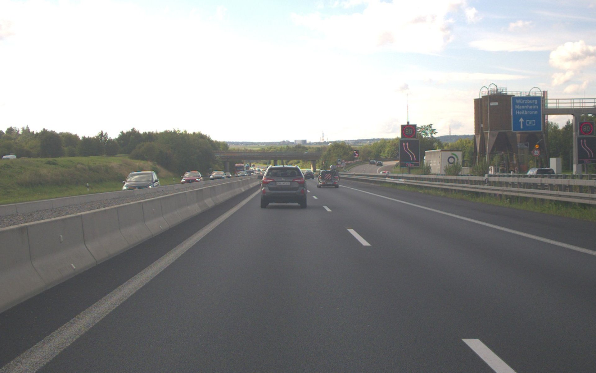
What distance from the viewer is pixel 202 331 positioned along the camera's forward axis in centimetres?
1011

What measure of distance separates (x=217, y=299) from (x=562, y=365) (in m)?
5.14

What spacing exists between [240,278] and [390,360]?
6.56m

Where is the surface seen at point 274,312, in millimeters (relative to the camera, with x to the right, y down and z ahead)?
(-228, 1387, 11480)

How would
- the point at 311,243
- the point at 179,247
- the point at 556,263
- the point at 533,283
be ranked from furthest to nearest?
the point at 311,243 > the point at 179,247 > the point at 556,263 > the point at 533,283

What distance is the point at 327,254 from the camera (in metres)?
19.1

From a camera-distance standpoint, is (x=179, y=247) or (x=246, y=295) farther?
(x=179, y=247)

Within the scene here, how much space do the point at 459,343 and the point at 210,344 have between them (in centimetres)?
222

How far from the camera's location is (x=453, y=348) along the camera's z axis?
915 centimetres

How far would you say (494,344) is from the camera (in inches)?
369

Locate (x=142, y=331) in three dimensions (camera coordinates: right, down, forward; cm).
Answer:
(-146, 140, 1008)

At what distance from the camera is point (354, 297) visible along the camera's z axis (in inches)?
498

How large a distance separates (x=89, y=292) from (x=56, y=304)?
1327 millimetres

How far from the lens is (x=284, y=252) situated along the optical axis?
63.8 ft

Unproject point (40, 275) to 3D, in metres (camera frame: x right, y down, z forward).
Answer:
(-3.09, 1.11, 12.86)

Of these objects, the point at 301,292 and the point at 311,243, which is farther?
the point at 311,243

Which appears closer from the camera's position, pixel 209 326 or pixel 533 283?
pixel 209 326

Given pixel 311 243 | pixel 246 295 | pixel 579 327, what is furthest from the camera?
pixel 311 243

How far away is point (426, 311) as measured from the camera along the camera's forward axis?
11.6 meters

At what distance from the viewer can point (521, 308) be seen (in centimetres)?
1176

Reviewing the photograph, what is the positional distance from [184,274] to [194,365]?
7.11 metres

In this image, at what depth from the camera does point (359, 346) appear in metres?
9.20

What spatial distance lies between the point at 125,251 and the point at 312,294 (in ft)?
20.8
